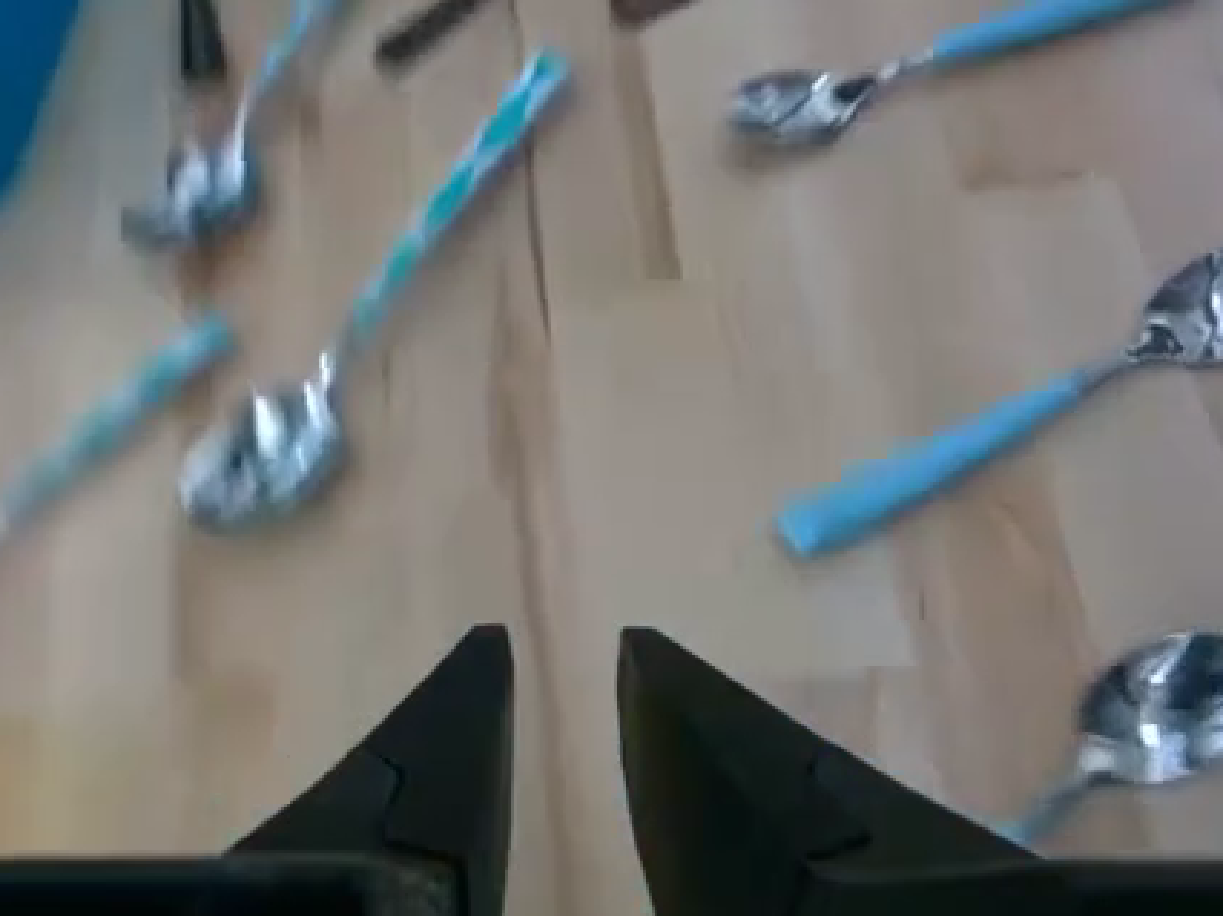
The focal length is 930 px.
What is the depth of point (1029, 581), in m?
0.244
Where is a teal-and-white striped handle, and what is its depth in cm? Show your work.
Location: (541, 81)
Edges: (344, 349), (558, 58)
Apparent size = √((558 - 344)² + (349 - 58)²) = 361 px
Actual size ≈ 12.7 cm
Depth = focal length × actual size / apparent size = 930 × 12.7 / 361 = 32.7 cm
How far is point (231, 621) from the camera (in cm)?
29.3
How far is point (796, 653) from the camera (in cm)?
25.1
